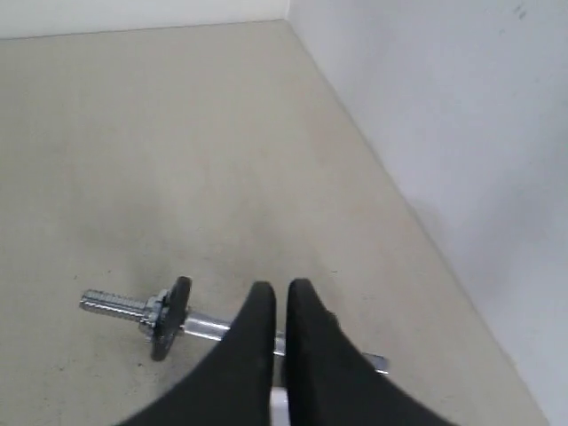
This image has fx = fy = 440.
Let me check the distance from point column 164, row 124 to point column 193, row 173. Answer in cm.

11.8 centimeters

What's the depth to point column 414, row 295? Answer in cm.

63.2 centimeters

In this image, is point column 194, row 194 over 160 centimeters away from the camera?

no

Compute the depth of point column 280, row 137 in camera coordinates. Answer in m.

0.779 meters

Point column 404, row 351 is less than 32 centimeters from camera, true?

no

